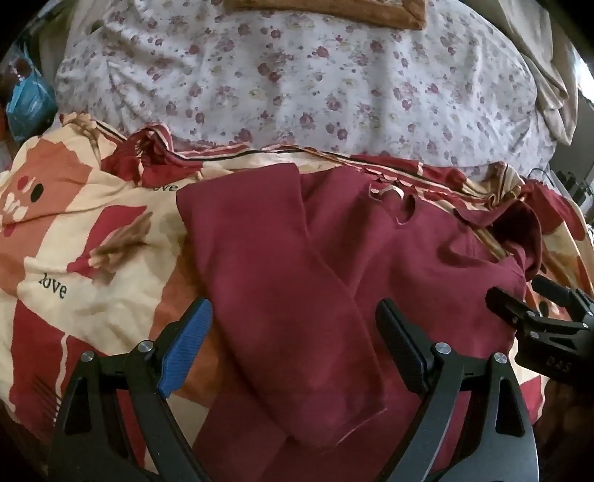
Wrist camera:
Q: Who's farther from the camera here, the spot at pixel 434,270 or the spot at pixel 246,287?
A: The spot at pixel 434,270
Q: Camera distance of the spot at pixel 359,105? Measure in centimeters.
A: 34.8 cm
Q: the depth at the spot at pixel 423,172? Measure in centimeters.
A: 37.6 cm
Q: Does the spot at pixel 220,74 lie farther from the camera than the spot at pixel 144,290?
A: Yes
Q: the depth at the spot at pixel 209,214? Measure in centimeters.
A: 20.2 cm
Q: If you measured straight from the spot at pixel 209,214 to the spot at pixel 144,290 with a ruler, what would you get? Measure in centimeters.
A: 10.2 cm
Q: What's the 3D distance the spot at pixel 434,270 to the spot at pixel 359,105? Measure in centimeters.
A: 31.0 cm
